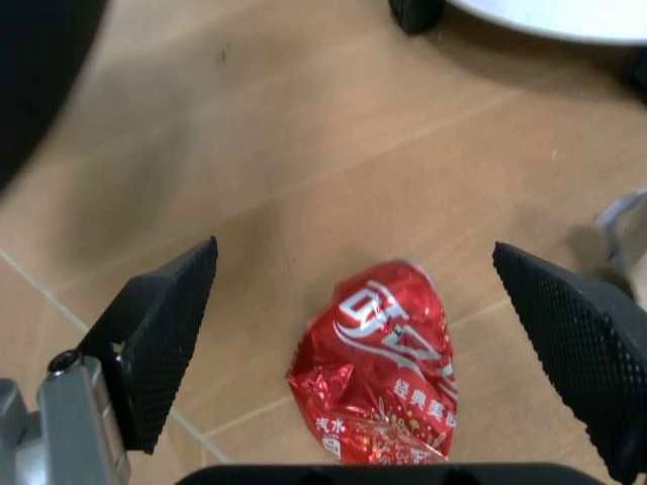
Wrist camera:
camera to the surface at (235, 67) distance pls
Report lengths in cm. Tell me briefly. Relative to the camera, the surface at (235, 67) sits at a depth of 41.2 cm.
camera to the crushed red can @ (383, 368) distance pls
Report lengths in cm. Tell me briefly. Relative to the camera, the crushed red can @ (383, 368) sits at a depth of 17.9 cm.
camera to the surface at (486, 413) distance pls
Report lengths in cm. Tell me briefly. Relative to the camera, the surface at (486, 413) sits at a depth of 20.6 cm.
